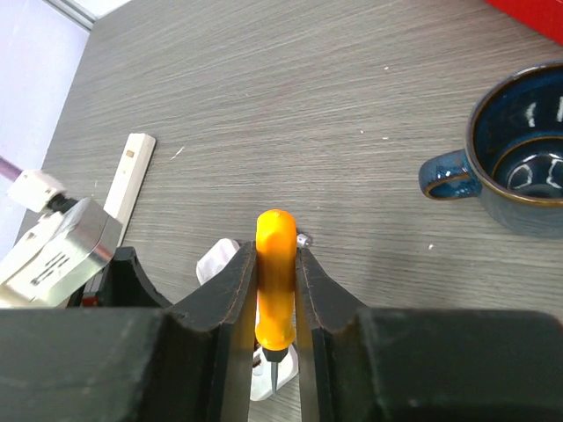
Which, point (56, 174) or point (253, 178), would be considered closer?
point (253, 178)

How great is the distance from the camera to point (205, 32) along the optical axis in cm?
45.9

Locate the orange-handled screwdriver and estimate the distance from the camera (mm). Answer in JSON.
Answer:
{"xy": [275, 281], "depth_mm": 137}

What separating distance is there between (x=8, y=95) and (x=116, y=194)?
1.480 feet

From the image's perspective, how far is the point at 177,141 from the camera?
424 millimetres

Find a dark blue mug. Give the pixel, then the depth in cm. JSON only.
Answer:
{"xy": [519, 167], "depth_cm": 19.9}

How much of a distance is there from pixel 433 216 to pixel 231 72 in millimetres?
287

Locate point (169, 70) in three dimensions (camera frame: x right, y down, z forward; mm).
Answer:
(-161, -198, 485)

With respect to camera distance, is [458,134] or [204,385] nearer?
[204,385]

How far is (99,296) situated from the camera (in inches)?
7.75

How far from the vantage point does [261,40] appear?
38.5 cm

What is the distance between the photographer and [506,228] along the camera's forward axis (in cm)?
20.0

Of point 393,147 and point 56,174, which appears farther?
point 56,174

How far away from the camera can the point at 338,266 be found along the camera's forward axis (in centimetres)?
25.8

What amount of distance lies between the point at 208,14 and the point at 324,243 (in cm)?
37.8

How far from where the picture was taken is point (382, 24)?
11.71 inches

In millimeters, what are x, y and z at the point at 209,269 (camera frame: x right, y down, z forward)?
(-65, 53, 308)

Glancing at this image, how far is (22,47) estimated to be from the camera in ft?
2.229

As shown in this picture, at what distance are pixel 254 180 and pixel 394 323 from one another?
30.4 cm
